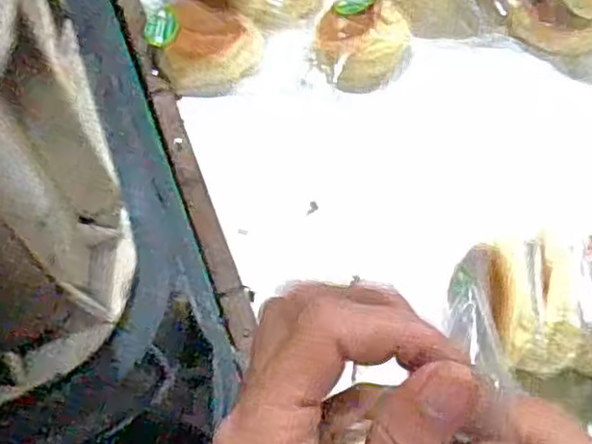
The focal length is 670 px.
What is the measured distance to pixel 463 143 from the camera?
1.853 ft

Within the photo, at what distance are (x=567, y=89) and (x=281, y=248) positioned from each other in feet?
0.956

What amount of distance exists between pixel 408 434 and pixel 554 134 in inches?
17.30

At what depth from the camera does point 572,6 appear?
55.8 centimetres

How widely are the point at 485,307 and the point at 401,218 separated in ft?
0.409

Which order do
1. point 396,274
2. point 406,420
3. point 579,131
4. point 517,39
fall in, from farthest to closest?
1. point 517,39
2. point 579,131
3. point 396,274
4. point 406,420

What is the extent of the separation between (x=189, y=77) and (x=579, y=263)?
14.33 inches

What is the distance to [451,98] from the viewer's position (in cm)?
58.7

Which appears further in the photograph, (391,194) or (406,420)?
(391,194)

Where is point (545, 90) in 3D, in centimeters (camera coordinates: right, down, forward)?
(22.0, -11.7, 57.7)

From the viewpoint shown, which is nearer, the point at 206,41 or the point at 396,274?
the point at 396,274

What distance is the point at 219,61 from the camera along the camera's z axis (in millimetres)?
601

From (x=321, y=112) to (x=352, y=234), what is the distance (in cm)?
12.6

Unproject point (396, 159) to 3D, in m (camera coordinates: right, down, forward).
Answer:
(0.084, -0.053, 0.562)

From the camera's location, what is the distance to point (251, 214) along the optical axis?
539mm

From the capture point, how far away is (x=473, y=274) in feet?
1.435

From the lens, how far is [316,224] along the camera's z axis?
53.0cm

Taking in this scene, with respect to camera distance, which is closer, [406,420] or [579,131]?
[406,420]

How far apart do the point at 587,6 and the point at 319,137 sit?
0.256 m

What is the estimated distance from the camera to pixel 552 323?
397 mm

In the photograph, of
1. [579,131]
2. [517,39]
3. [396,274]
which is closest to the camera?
[396,274]

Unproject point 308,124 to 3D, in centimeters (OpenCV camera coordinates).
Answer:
(1.1, -8.4, 58.3)

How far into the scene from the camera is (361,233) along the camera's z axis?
52.4cm
